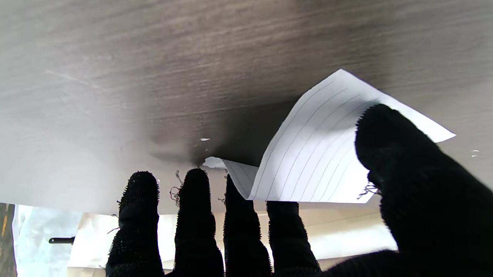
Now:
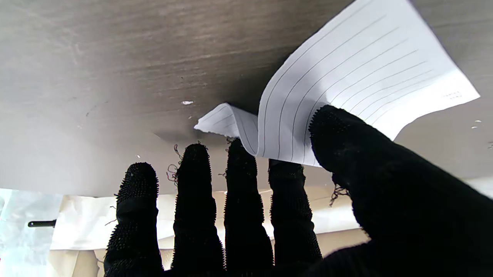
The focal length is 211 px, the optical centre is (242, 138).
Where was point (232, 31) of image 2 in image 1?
[241, 94]
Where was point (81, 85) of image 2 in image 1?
[120, 129]
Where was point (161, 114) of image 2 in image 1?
[181, 148]
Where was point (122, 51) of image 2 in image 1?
[155, 107]
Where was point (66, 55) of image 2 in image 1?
[113, 110]
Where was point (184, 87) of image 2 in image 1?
[202, 129]
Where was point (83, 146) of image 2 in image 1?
[111, 172]
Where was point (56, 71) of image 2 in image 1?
[103, 120]
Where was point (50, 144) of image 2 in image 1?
[84, 170]
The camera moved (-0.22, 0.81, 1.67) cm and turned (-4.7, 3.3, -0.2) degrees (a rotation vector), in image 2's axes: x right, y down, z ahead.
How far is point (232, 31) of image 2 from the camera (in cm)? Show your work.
Match in image 1: (241, 94)
Lens distortion: small
Without the rotation = (241, 94) rotated by (4.7, -3.3, 0.2) degrees = (229, 75)
Disparity in y = 75 − 31 = 44 px
Pixels from centre = 75 − 138 = -63 px
Depth = (focal length × move down − pixels from centre × move ahead) / disparity = (211 × 0.81 − (-63) × 1.67) / 44 = (170.91 − (-105.21)) / 44 = 276.12 / 44 = 6.3 cm
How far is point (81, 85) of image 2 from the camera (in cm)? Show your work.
Match in image 1: (120, 129)
Lens distortion: small
Without the rotation = (120, 129) rotated by (4.7, -3.3, 0.2) degrees = (102, 110)
Disparity in y = 110 − 85 = 25 px
Pixels from centre = 110 − 138 = -28 px
Depth = (focal length × move down − pixels from centre × move ahead) / disparity = (211 × 0.81 − (-28) × 1.67) / 25 = (170.91 − (-46.76)) / 25 = 217.67 / 25 = 8.7 cm
